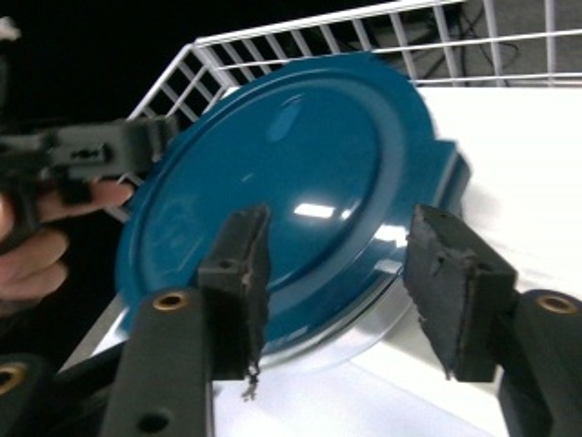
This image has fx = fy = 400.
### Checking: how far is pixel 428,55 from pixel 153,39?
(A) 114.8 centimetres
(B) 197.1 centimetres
A

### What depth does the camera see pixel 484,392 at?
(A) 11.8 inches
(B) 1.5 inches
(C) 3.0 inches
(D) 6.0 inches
A

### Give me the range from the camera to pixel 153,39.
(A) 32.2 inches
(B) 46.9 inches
B

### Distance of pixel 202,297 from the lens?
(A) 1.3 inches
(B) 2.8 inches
B

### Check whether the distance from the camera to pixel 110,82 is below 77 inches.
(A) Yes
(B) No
A

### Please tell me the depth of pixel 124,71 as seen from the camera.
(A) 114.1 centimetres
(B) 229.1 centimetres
A

